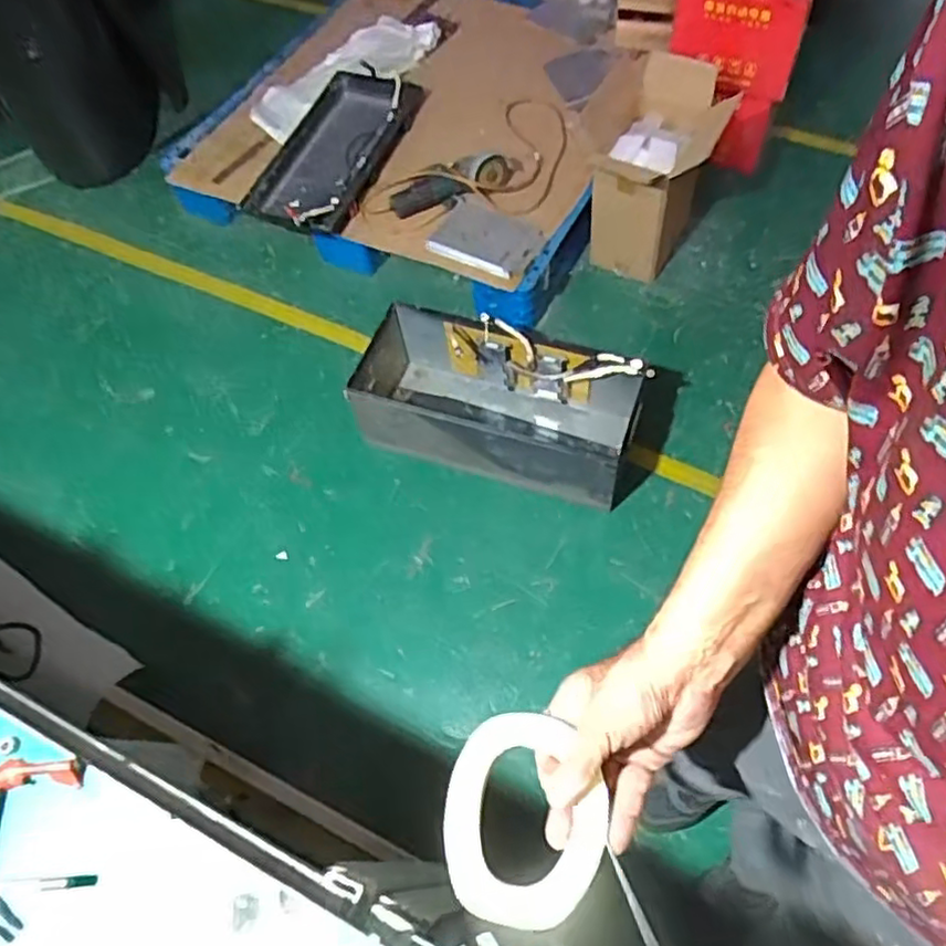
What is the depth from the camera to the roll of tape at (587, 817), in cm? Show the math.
Edge pixels: (526, 712), (526, 931)
Actual size across the view ≈ 14.7 cm
Apparent size = 931 - 712 = 219 px
Focal length ≈ 720 px
Depth = focal length * actual size / apparent size = 720 * 14.7 / 219 = 48.3 cm
